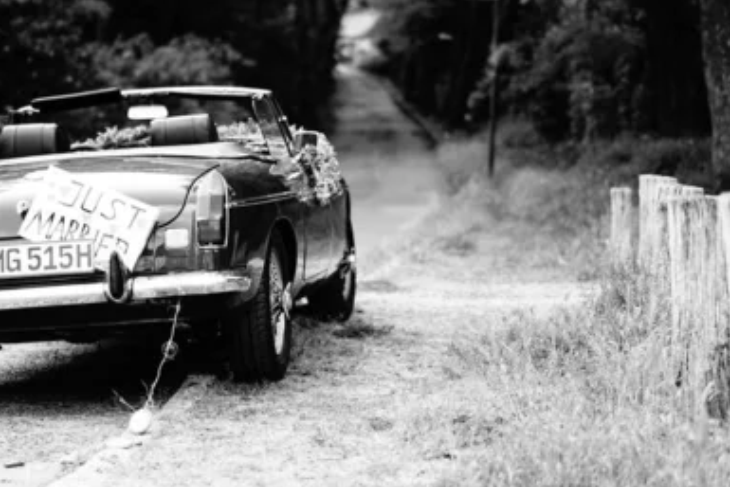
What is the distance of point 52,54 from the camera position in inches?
1084

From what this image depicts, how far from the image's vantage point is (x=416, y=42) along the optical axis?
221 feet

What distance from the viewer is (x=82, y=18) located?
114ft

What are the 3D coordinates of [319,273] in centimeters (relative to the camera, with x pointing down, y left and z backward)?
(20, 30, -910)

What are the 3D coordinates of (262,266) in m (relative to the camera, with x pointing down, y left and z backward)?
(0.11, 0.51, -6.98)

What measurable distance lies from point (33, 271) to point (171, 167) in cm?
89

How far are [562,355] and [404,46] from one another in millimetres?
70736

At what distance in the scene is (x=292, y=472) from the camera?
5.25m

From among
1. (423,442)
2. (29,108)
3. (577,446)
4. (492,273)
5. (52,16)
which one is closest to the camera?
(577,446)

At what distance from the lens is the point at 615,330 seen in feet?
23.9

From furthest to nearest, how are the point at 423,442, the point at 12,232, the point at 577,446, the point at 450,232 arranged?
the point at 450,232 > the point at 12,232 > the point at 423,442 > the point at 577,446

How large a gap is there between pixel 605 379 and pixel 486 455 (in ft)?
4.09

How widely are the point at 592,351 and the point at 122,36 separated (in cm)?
3515

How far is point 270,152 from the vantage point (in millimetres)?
8327

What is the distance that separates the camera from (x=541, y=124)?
45.7m

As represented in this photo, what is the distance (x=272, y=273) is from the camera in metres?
7.26

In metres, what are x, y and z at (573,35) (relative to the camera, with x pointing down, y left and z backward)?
(-4.47, -4.46, -30.11)

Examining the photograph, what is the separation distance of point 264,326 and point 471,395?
47.2 inches

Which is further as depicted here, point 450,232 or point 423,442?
point 450,232

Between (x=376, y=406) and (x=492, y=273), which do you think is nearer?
(x=376, y=406)

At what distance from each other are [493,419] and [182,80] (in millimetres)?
29968

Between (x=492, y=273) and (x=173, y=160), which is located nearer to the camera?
(x=173, y=160)

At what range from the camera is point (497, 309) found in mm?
11461
